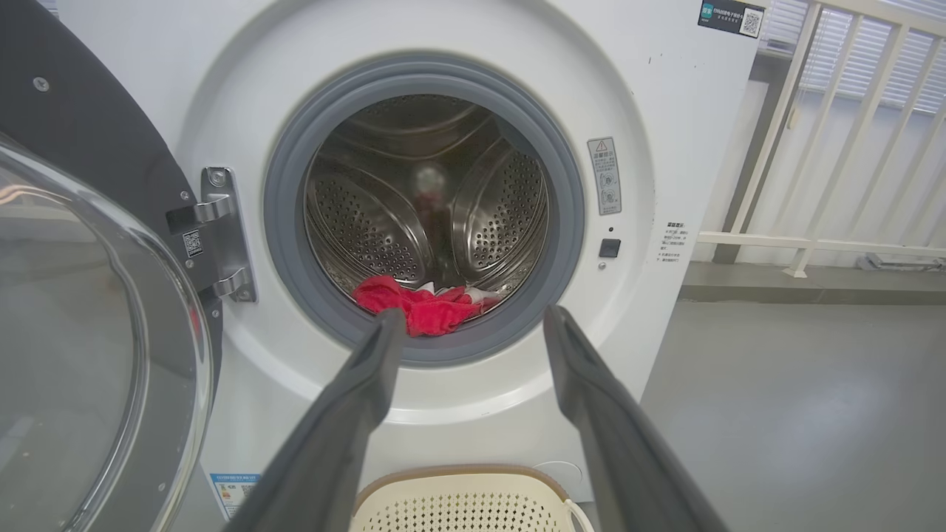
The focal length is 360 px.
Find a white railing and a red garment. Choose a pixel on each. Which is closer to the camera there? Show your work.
White railing: pixel (730, 237), depth ≈ 148.0 cm
Red garment: pixel (434, 312), depth ≈ 47.8 cm
Compare the depths: 47.8 < 148.0
Closer: red garment
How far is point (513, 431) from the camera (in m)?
0.50
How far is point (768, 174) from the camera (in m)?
1.47
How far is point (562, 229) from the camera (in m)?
0.40
